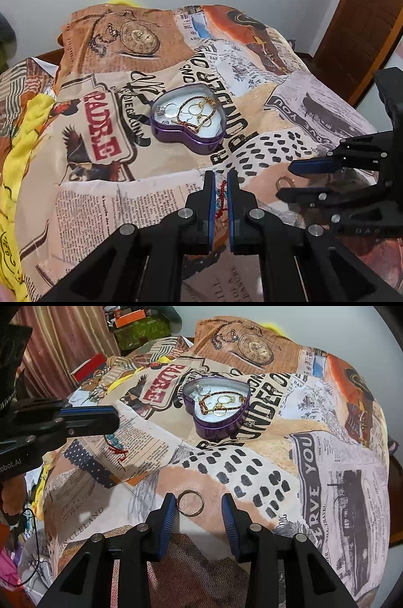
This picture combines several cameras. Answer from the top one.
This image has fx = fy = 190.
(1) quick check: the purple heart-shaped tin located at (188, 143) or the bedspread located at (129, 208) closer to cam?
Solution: The bedspread is nearer.
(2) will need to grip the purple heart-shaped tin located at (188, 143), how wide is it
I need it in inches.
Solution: It's about 4 inches across.
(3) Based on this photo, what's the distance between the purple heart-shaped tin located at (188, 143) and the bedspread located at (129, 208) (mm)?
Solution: The distance is about 109 millimeters.
